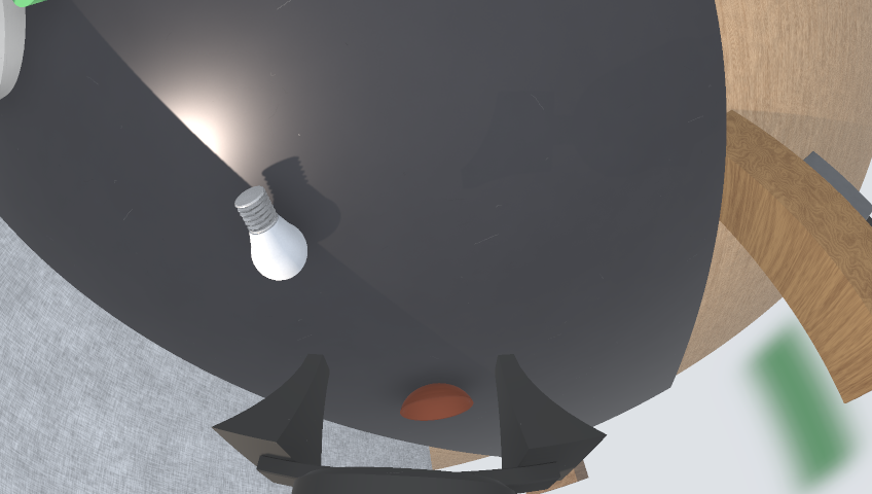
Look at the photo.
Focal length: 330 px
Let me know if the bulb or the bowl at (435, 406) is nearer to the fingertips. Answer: the bulb
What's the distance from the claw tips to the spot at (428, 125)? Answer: 10.4 cm
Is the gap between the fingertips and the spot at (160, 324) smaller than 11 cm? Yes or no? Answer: no
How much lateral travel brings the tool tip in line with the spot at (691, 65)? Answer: right 15.9 cm
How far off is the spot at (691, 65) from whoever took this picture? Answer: 12.6 cm
